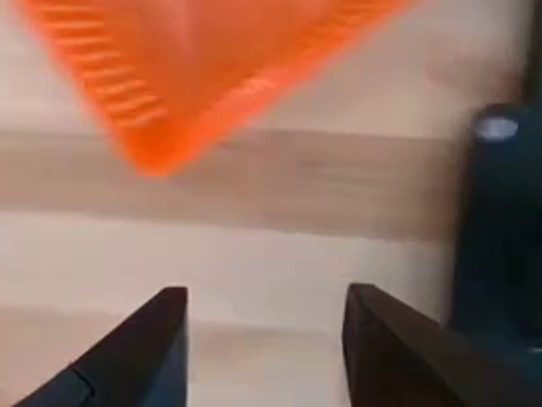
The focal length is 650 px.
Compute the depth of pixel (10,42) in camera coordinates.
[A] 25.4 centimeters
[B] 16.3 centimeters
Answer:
[A] 25.4 centimeters
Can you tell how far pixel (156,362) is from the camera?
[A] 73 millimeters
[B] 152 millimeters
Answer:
[A] 73 millimeters
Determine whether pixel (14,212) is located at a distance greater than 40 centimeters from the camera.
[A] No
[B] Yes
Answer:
[A] No
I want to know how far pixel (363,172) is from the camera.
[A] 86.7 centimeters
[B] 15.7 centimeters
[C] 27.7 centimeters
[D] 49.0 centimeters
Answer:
[C] 27.7 centimeters
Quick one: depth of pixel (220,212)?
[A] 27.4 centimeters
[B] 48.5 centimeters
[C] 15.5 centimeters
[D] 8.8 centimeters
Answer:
[A] 27.4 centimeters
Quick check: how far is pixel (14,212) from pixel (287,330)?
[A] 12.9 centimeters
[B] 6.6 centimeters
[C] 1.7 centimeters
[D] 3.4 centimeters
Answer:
[A] 12.9 centimeters
